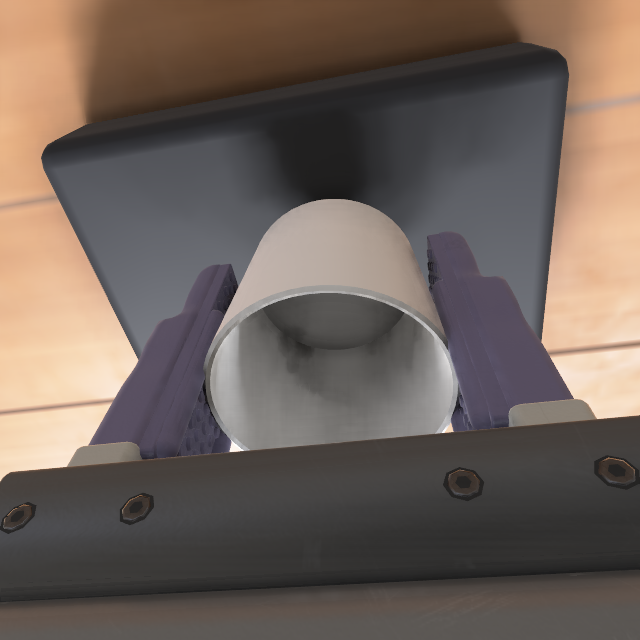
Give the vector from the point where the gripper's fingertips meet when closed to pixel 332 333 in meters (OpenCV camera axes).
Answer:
(0.000, 0.015, 0.011)

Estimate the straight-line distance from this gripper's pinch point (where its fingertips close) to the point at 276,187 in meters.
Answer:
0.043

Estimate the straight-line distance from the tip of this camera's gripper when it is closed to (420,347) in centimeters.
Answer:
3.4

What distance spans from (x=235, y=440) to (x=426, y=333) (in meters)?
0.060

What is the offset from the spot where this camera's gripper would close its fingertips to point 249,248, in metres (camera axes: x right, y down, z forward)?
(-0.031, -0.017, 0.027)

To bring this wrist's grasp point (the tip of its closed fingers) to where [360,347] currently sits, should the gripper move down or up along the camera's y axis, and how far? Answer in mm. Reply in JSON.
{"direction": "down", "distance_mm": 20}

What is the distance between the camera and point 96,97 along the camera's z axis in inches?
7.45

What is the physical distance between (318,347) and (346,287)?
75mm

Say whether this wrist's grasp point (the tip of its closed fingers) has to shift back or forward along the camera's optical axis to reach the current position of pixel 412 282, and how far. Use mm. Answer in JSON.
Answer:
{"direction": "back", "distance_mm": 42}

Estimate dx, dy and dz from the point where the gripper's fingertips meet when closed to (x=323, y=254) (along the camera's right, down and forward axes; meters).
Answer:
(-0.004, -0.004, -0.045)

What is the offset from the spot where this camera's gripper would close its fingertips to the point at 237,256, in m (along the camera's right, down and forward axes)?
(-0.036, -0.014, 0.029)

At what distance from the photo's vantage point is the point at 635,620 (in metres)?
0.043

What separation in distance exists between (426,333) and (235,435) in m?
0.059

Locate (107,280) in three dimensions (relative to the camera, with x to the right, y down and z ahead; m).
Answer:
(-0.085, -0.016, 0.190)

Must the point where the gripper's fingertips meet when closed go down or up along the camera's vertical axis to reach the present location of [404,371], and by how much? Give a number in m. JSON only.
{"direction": "down", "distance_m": 0.026}

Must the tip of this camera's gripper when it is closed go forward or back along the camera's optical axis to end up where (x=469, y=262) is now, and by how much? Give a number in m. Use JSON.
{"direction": "back", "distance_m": 0.030}

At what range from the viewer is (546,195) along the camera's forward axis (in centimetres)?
16.5

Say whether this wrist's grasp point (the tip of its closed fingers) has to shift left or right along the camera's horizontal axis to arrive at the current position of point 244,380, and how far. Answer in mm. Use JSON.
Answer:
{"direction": "left", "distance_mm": 26}

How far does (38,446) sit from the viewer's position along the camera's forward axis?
310 millimetres

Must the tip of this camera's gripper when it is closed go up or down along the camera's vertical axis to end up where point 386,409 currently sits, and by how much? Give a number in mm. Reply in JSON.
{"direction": "down", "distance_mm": 36}
